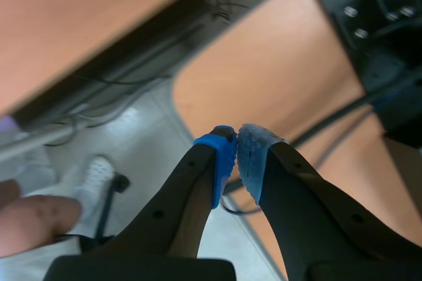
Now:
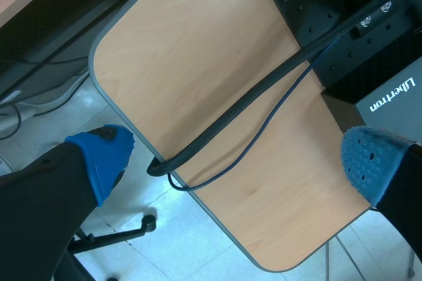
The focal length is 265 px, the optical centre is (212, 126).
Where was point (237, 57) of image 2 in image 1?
[302, 94]
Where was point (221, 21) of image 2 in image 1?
[291, 61]
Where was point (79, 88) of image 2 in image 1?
[128, 107]
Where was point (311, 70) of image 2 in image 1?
[372, 113]
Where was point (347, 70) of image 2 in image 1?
[408, 115]
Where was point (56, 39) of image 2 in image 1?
[129, 63]
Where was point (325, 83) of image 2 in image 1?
[386, 127]
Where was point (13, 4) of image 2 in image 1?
[114, 34]
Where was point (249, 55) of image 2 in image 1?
[313, 93]
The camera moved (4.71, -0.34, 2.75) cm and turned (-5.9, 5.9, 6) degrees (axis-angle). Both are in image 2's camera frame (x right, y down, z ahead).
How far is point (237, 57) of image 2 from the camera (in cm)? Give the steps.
In image 1: (302, 94)
Lens distortion: small
Without the rotation = (302, 94) rotated by (5.9, -5.9, -6) degrees = (269, 59)
Parallax in x = 269 - 237 = 32 px
Pixels from centre = 269 - 212 = 57 px
Depth = (focal length * move right - pixels from centre * move ahead) / parallax = (265 * 4.71 - 57 * 2.75) / 32 = (1248.15 - 156.75) / 32 = 1091.4 / 32 = 34.1 cm
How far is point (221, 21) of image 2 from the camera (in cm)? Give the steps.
In image 1: (291, 61)
Lens distortion: small
Without the rotation = (291, 61) rotated by (5.9, -5.9, -6) degrees = (256, 27)
Parallax in x = 256 - 221 = 35 px
Pixels from centre = 256 - 212 = 44 px
Depth = (focal length * move right - pixels from centre * move ahead) / parallax = (265 * 4.71 - 44 * 2.75) / 35 = (1248.15 - 121) / 35 = 1127.15 / 35 = 32.2 cm
